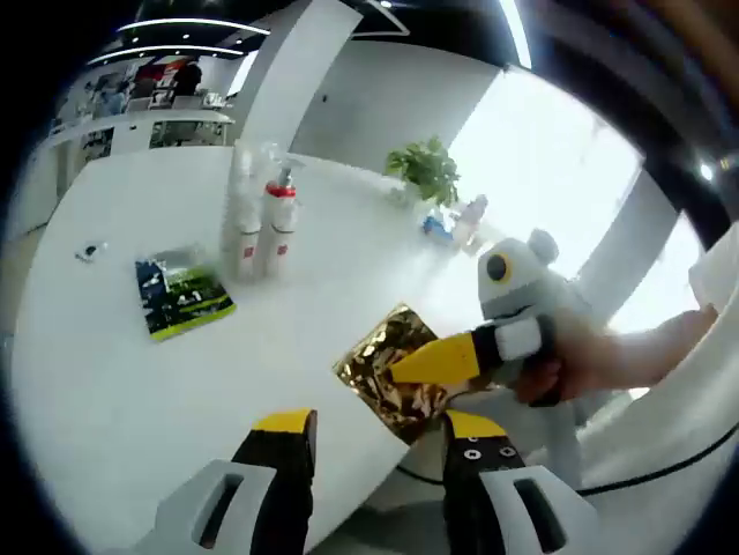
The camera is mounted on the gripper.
**Question:** Which is the more distant of the point at column 296, row 320 and the point at column 251, row 217?
**Answer:** The point at column 296, row 320 lies farther out.

**Question:** Check which of the point at column 433, row 184 and the point at column 321, row 109 is farther from the camera.
**Answer:** The point at column 321, row 109, I'd say.

**Question:** How far are the point at column 363, row 157 and the point at column 321, row 109 from each other (meters)? No need to be exact.
**Answer:** Close to 1.10 metres.

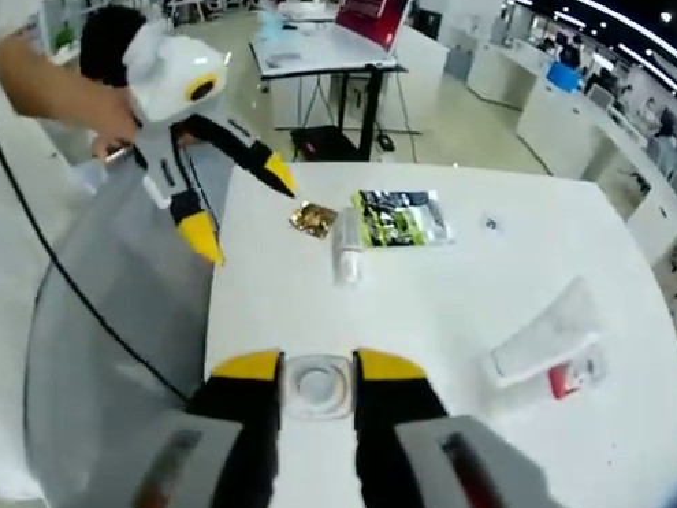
**Question:** Which is the more distant of the point at column 271, row 145 and the point at column 219, row 19?
**Answer:** The point at column 219, row 19 lies farther out.

**Question:** Check which of the point at column 452, row 97 and the point at column 297, row 375 is farther from the camera.
**Answer:** The point at column 452, row 97, I'd say.

**Question:** How far are the point at column 219, row 19 and the point at column 261, row 195 from each other (meters)? No need to be exact.
**Answer:** Close to 6.24 metres.

